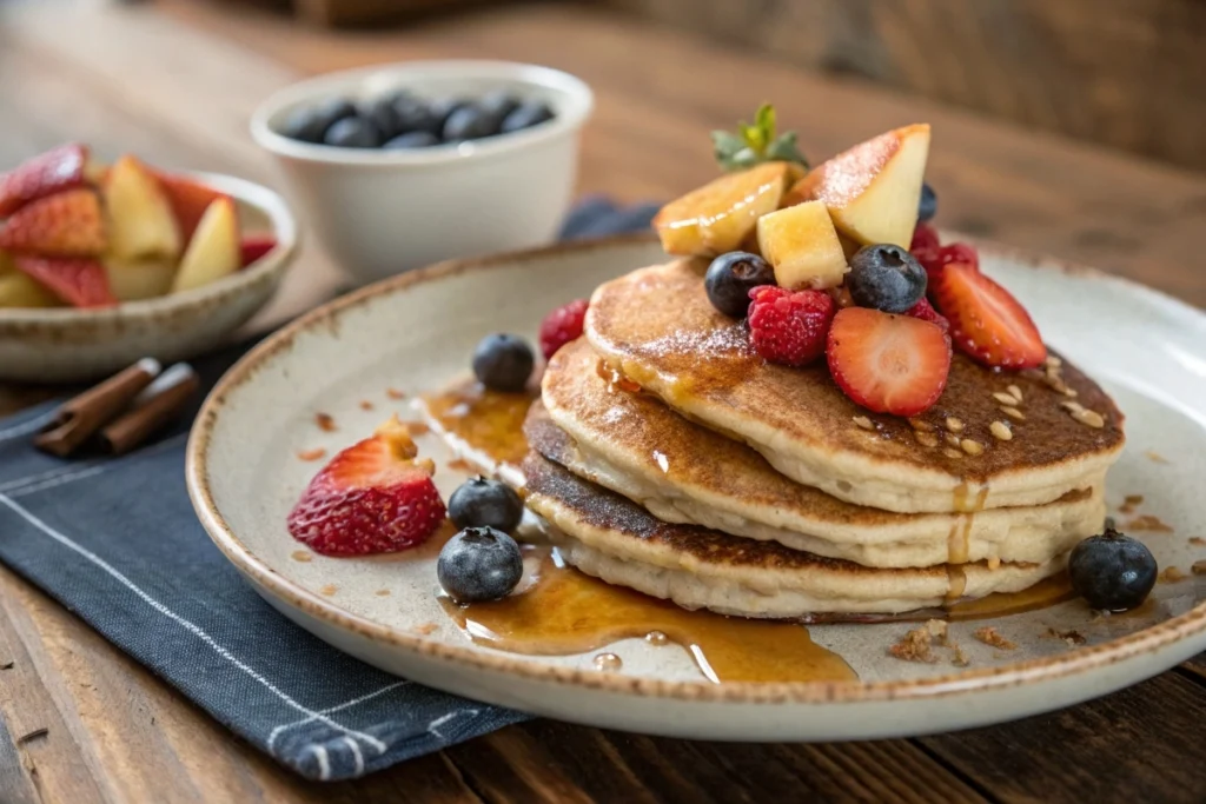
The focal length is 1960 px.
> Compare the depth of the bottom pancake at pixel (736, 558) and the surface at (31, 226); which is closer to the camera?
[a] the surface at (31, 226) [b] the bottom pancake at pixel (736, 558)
b
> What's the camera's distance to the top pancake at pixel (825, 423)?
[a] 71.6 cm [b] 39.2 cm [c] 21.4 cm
b
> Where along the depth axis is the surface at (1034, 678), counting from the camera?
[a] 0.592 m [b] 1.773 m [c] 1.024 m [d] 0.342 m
d
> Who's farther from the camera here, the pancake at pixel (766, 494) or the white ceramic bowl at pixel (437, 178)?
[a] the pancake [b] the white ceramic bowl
b
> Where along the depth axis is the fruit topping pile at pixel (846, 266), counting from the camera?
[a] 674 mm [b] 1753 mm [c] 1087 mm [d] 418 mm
d
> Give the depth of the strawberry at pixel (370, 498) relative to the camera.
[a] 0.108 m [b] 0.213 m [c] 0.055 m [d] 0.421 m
d
